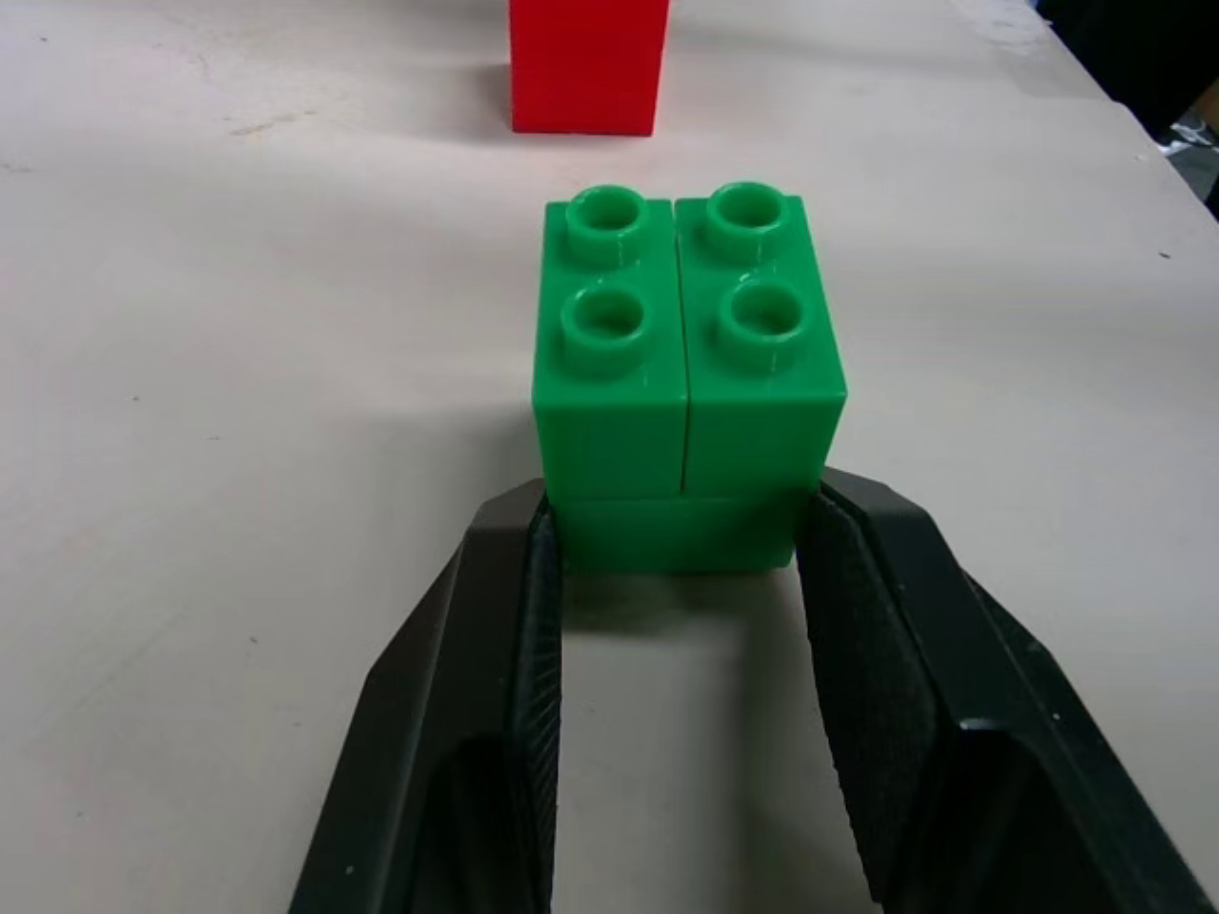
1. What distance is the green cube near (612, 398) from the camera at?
around 78 millimeters
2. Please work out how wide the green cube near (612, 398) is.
around 16 millimeters
